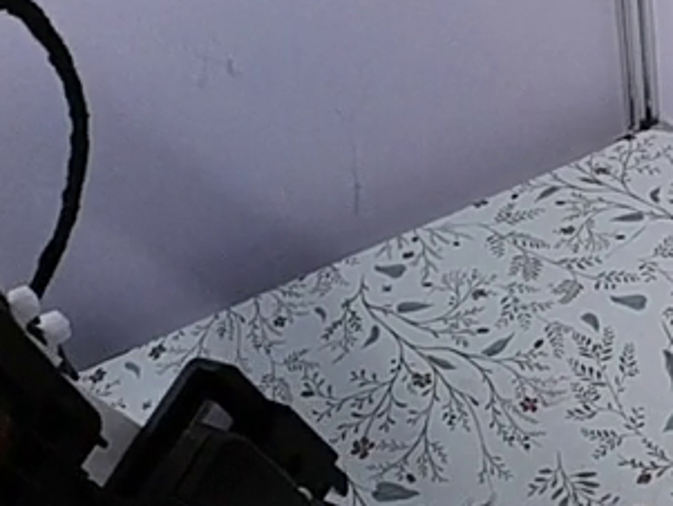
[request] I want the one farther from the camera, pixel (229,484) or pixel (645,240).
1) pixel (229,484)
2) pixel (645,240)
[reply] 2) pixel (645,240)
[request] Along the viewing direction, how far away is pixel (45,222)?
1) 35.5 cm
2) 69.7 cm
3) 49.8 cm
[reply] 2) 69.7 cm
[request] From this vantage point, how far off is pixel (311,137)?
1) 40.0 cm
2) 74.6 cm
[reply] 2) 74.6 cm
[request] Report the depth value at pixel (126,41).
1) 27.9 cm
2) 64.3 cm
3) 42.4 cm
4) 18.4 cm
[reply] 2) 64.3 cm
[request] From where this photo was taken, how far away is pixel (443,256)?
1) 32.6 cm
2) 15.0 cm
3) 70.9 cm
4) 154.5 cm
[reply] 3) 70.9 cm
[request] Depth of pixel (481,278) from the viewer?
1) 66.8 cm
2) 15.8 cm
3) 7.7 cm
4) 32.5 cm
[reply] 1) 66.8 cm
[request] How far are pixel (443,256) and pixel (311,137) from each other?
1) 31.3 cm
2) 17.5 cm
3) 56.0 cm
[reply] 2) 17.5 cm
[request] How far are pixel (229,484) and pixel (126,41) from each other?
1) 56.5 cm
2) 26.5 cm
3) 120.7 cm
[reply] 1) 56.5 cm
